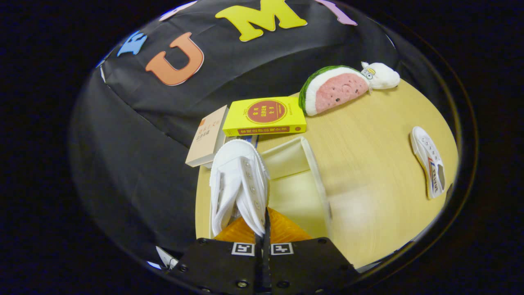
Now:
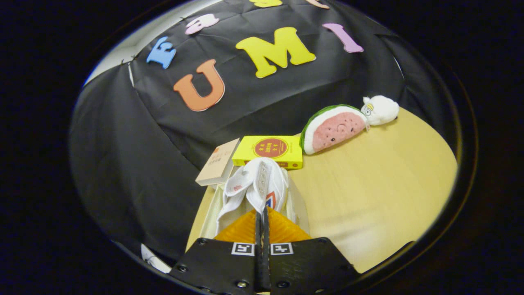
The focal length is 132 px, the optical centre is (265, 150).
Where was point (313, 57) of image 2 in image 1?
[304, 22]
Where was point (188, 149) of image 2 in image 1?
[171, 128]
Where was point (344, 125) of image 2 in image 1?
[348, 86]
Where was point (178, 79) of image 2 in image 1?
[150, 59]
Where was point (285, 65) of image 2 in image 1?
[273, 29]
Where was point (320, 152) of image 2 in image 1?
[323, 113]
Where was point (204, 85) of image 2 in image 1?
[179, 58]
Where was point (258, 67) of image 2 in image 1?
[242, 32]
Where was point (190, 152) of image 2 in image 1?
[174, 130]
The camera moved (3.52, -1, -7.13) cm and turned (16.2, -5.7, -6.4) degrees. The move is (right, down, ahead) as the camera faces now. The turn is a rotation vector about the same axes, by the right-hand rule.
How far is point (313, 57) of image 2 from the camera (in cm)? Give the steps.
In image 1: (304, 22)
Lens distortion: too large to triangulate
Estimated depth ≈ 49.2 cm
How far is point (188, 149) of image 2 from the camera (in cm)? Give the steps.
In image 1: (171, 128)
Lens distortion: too large to triangulate
Estimated depth ≈ 82.8 cm
